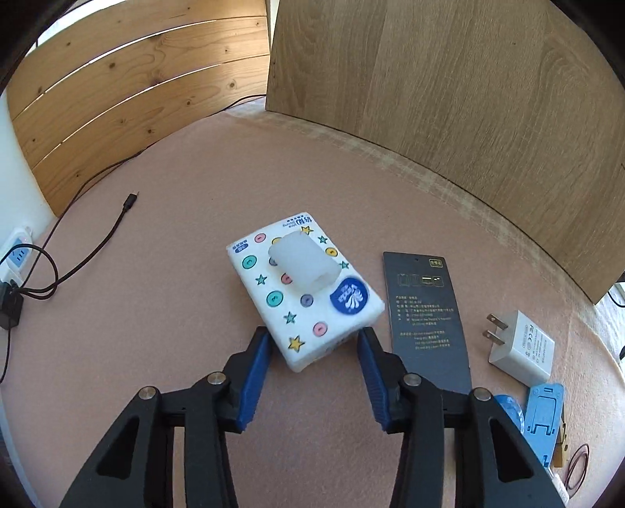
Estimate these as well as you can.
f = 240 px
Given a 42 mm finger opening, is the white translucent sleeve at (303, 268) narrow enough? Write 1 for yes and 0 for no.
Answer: 1
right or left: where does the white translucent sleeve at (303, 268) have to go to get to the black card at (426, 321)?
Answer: right
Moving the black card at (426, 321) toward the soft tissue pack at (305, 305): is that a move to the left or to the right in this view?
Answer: left
